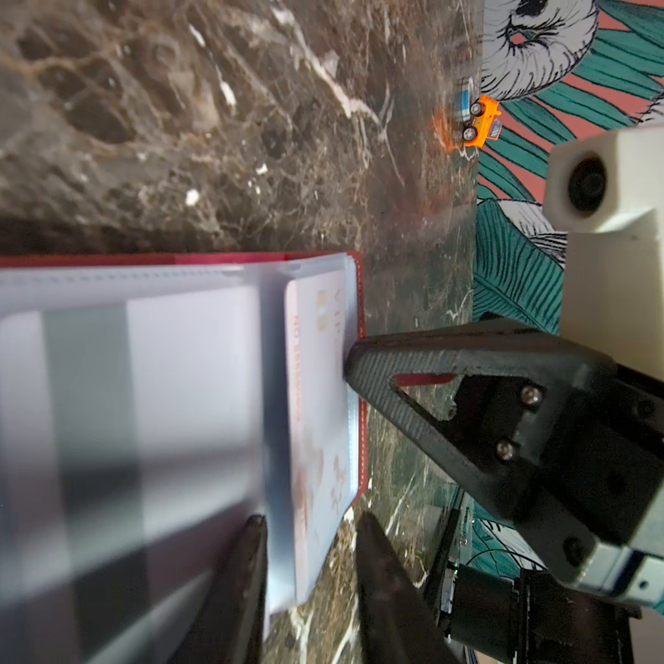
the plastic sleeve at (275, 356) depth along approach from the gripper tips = 2.2 cm.
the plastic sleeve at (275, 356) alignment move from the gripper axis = Left: 0.9 cm; up: 3.6 cm.
